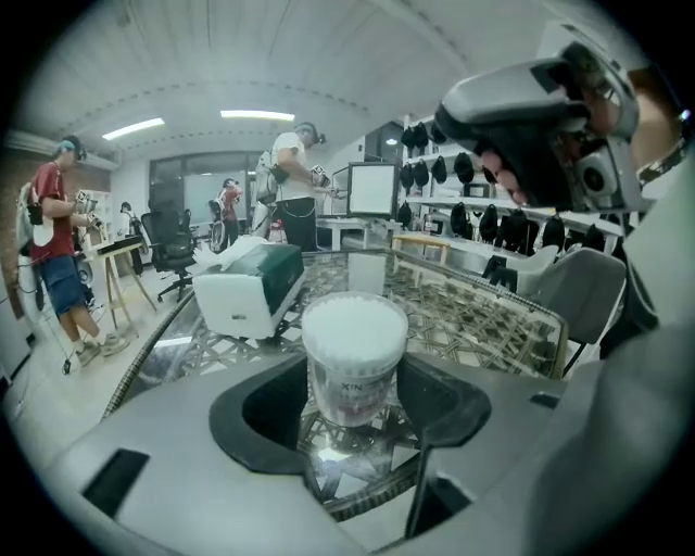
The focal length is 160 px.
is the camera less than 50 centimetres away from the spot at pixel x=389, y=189 Nope.
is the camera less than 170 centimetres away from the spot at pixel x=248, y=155 Nope.
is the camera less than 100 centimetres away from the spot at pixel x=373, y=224 Nope.
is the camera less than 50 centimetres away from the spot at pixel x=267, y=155 Nope.
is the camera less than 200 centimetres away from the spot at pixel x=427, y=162 Yep.
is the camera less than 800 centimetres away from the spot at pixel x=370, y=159 Yep.
